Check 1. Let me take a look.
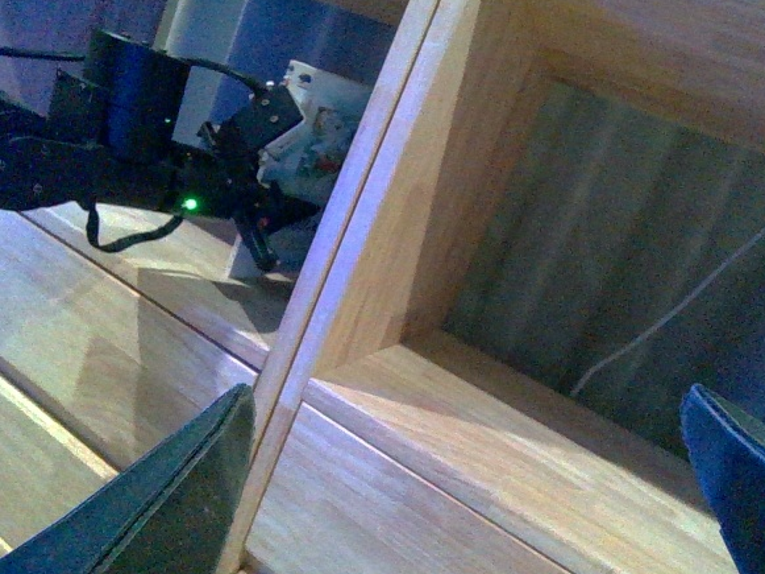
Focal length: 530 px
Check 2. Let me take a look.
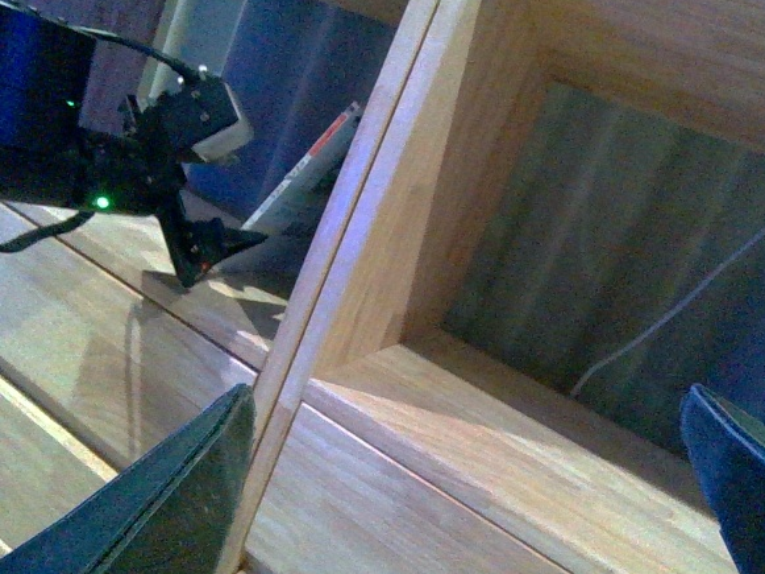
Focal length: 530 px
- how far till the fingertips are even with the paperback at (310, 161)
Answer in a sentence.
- The along-axis distance from the fingertips to the paperback at (310, 161) works out to 0.36 metres.
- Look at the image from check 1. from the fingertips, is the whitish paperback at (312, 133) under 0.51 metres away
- yes
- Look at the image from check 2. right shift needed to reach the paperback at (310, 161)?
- no
